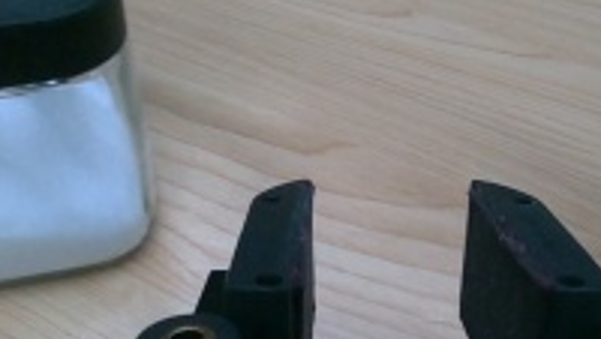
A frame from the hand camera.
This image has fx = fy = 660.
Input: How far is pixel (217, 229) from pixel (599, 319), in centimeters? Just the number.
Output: 14.2
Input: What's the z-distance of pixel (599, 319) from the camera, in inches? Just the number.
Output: 2.8
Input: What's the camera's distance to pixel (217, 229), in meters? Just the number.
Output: 0.201
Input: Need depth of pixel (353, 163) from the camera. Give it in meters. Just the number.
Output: 0.225
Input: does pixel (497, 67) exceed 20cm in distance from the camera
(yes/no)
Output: yes
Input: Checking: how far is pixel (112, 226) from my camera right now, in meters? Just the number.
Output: 0.181
